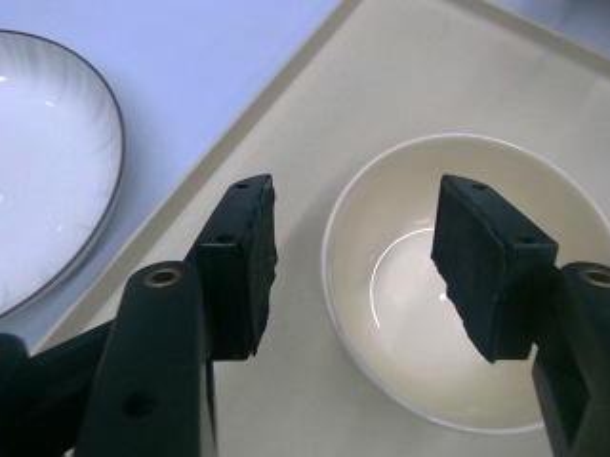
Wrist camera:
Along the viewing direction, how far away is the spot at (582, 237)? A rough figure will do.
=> 17 cm.
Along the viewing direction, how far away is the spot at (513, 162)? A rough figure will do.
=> 18 cm.
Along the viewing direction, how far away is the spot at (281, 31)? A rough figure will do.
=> 28 cm.
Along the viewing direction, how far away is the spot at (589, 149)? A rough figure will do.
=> 25 cm.
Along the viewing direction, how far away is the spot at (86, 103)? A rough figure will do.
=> 25 cm.
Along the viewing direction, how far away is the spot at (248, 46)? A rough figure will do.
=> 28 cm.
